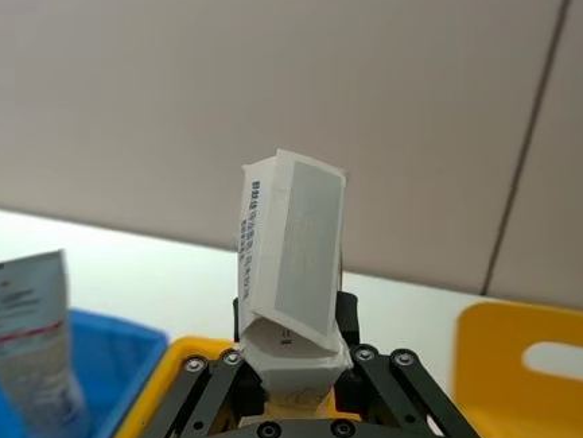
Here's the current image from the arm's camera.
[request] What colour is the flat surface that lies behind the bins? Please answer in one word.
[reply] White
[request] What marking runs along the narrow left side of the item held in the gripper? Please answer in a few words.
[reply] Dark blue printed characters
[request] Assess if the point at column 295, row 254 is at a larger distance from the camera than the spot at column 481, row 283. Yes or no?
[reply] No
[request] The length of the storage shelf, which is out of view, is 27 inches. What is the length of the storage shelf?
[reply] The storage shelf is 27 inches long.
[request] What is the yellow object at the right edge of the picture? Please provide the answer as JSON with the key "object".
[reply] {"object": "plastic bin with a handle opening"}
